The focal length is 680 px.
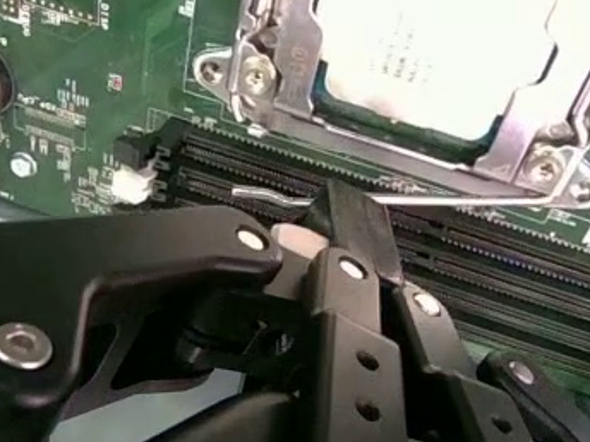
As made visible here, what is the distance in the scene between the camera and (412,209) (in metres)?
0.18

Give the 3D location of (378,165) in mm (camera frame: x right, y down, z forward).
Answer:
(21, -14, 173)

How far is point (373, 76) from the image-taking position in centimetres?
15.3

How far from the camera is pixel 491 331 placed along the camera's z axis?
0.631 feet

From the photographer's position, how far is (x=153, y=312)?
10.7cm

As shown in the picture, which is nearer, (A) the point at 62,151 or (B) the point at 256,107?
(B) the point at 256,107

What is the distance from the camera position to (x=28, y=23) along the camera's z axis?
0.18 metres

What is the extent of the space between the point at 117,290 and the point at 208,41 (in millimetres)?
93

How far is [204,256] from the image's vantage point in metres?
0.10

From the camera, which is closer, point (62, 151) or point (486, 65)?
point (486, 65)

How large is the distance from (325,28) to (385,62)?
0.049ft

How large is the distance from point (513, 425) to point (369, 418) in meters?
0.03

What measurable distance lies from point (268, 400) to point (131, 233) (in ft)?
0.11

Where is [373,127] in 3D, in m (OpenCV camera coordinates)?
(0.019, -0.022, 0.165)

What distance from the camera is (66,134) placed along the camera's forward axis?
19.4 cm

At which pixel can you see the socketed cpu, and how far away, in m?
[443, 14], 0.143 m

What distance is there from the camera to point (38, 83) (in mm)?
186
